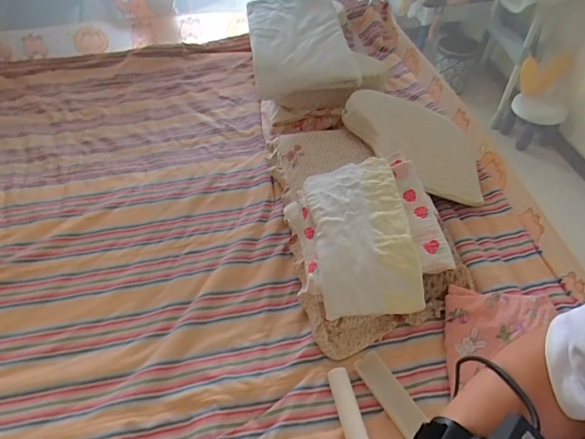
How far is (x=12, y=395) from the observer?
88.9 cm

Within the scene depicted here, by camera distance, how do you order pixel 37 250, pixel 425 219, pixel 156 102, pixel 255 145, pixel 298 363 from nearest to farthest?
1. pixel 298 363
2. pixel 425 219
3. pixel 37 250
4. pixel 255 145
5. pixel 156 102

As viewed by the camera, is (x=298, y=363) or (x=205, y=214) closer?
(x=298, y=363)

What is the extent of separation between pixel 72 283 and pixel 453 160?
3.737ft

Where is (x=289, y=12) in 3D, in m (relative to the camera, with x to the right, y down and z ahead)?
(-0.011, -0.692, 1.376)

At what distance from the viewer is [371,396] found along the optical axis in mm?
853

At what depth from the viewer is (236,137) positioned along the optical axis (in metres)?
1.428

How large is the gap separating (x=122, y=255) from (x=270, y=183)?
475mm

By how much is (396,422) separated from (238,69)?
1.453m

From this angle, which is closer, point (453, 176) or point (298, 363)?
point (298, 363)

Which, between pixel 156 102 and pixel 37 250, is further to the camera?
pixel 156 102

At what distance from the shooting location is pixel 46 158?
4.525ft

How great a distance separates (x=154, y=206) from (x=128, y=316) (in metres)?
0.362

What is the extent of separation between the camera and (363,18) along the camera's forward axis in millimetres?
1790

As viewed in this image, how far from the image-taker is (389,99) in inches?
48.28

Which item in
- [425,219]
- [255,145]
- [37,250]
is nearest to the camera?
[425,219]

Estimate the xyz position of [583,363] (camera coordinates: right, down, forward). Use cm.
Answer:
(22.2, 11.0, 31.3)

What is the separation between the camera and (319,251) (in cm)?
95.4

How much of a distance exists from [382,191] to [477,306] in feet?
1.114

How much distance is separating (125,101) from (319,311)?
3.920 ft

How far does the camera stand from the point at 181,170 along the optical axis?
132.7cm

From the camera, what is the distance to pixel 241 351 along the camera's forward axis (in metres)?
0.924

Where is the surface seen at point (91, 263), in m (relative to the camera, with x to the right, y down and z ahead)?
(-0.538, 0.118, 1.098)
